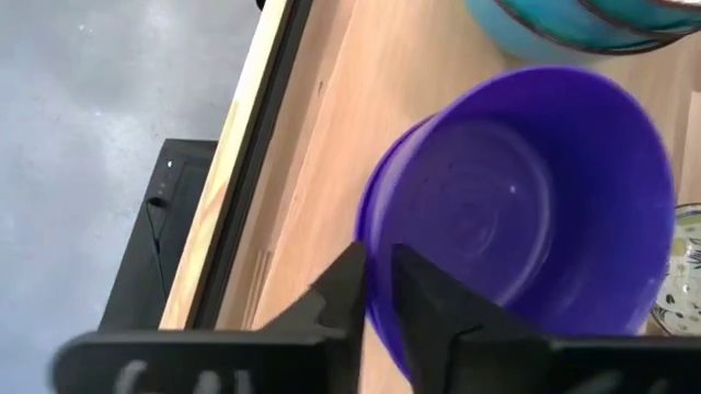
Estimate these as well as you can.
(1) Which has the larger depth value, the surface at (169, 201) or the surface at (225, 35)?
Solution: surface at (225, 35)
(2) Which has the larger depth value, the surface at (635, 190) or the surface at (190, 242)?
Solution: surface at (190, 242)
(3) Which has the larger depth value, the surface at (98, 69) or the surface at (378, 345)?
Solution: surface at (98, 69)
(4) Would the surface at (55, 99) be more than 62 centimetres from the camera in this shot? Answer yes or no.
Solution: yes
